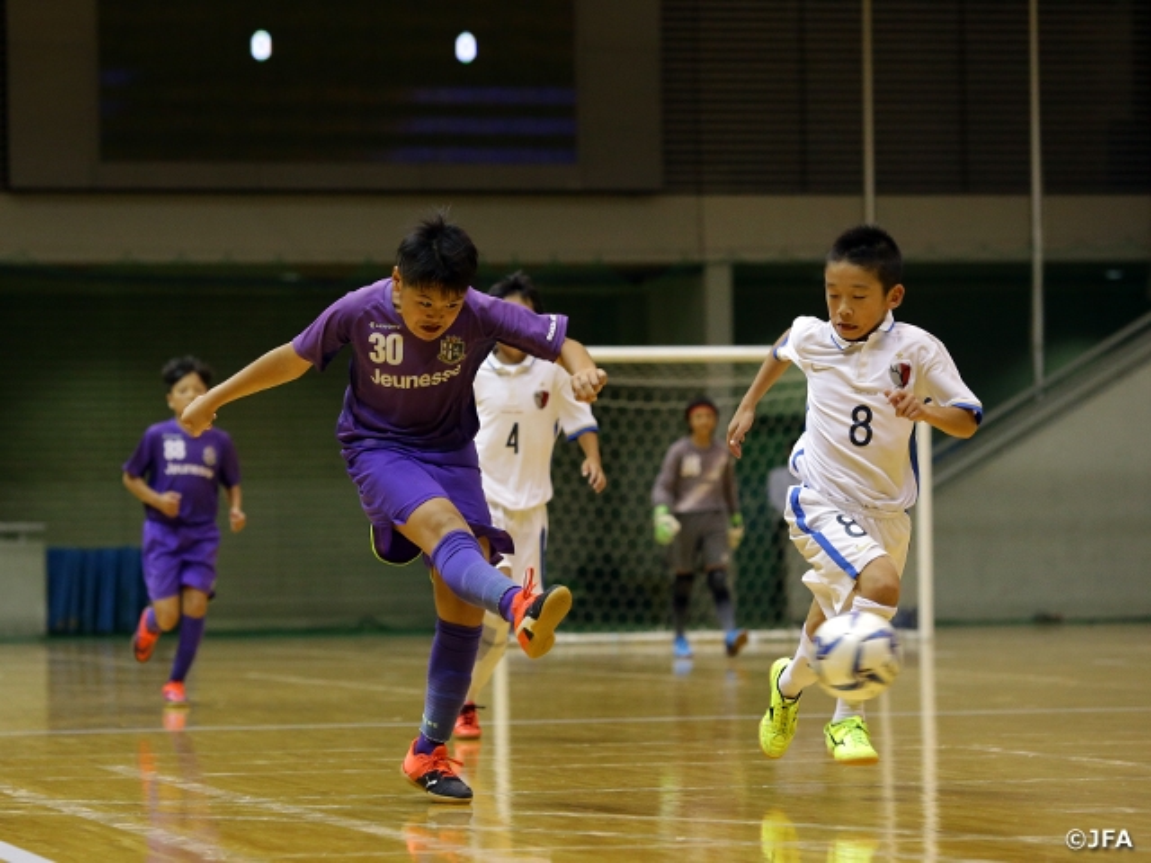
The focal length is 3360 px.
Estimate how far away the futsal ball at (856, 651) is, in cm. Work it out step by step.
Opposite edges: (854, 611), (854, 703)
Actual span ≈ 27.3 cm
Apparent span = 703 − 611 = 92 px
Depth = focal length × actual span ÷ apparent span = 3360 × 27.3 ÷ 92 = 997.0 cm
